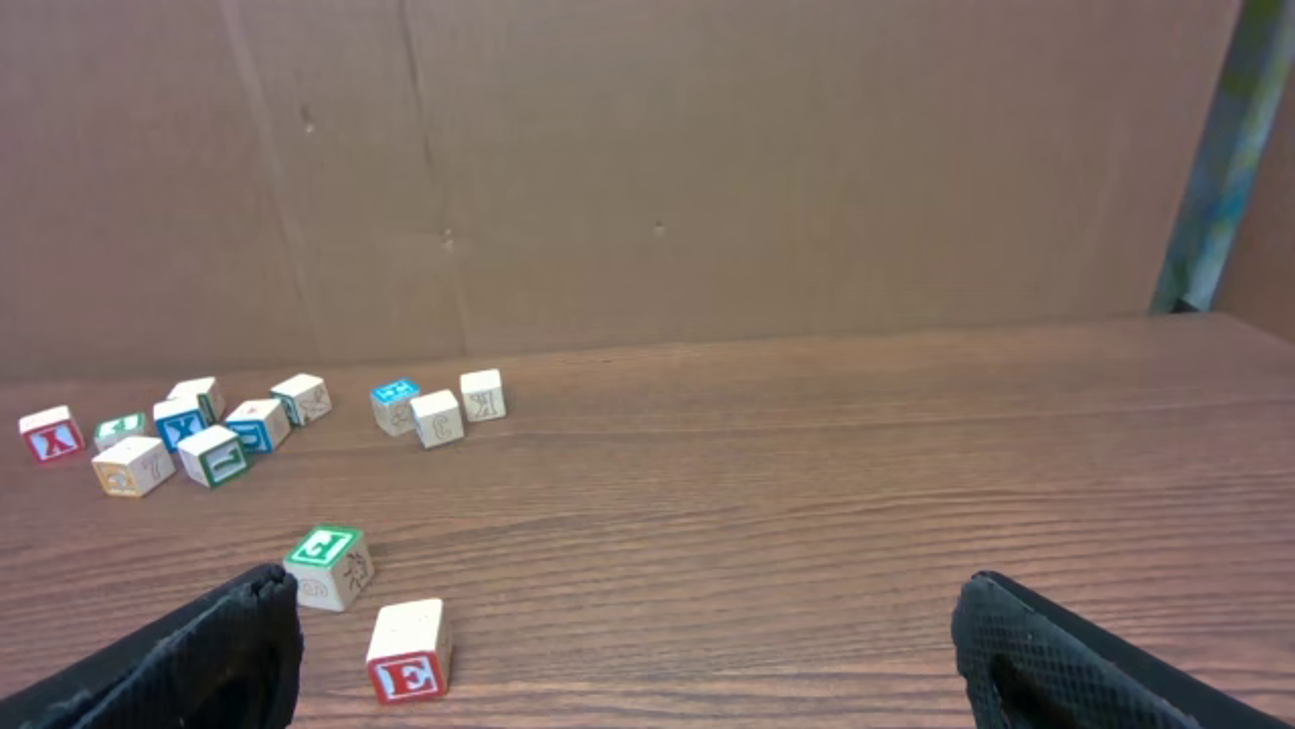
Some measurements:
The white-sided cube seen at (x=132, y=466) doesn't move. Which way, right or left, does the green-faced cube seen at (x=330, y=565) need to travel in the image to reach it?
left
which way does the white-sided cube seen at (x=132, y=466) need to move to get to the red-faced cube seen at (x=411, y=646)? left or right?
right
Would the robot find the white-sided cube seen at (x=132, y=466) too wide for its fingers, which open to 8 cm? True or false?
False
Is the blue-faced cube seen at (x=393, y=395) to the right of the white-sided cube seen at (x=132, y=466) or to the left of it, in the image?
right
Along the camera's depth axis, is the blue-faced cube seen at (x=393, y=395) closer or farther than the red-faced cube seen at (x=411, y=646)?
farther
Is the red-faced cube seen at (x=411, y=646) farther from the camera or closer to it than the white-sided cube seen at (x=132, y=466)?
closer
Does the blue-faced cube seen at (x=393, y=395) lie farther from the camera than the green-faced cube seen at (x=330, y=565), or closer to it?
farther
